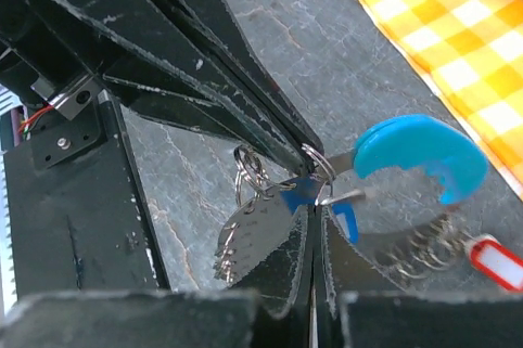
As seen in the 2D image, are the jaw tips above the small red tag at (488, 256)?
yes

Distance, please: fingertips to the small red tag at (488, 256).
169 millimeters

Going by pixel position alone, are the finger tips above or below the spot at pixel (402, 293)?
above

